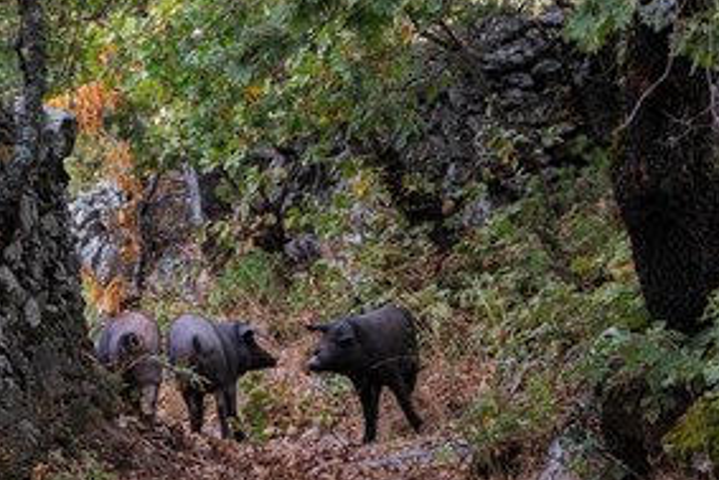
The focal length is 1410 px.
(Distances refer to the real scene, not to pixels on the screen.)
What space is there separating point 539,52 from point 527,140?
119 centimetres

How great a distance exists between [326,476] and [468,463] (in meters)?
2.06

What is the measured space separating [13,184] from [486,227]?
25.6 feet

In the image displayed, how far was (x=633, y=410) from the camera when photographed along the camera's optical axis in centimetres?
981

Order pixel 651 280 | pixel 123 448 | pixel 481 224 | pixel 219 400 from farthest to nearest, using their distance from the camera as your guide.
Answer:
pixel 481 224, pixel 219 400, pixel 123 448, pixel 651 280

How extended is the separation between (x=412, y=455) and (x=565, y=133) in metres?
5.42

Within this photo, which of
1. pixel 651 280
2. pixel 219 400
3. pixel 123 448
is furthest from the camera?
pixel 219 400

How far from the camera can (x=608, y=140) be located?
11.3 meters

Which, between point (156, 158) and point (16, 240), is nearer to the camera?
point (16, 240)

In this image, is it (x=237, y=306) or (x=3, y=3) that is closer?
(x=3, y=3)

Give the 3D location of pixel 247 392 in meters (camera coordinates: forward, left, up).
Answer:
(18.00, 1.42, -1.93)

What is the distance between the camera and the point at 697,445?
8.84m

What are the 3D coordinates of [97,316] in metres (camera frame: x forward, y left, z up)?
(22.62, 4.20, -1.22)

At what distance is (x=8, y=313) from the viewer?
449 inches

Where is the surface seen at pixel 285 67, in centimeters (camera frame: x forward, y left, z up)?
(1356, 71, 167)

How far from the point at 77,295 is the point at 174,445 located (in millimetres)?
1679

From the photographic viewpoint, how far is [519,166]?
58.3 ft

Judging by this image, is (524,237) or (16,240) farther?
(524,237)

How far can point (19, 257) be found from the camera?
1195 cm

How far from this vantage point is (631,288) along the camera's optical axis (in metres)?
11.4

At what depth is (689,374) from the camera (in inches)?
355

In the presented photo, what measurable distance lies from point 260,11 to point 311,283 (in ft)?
38.5

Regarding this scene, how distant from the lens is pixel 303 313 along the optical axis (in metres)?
20.4
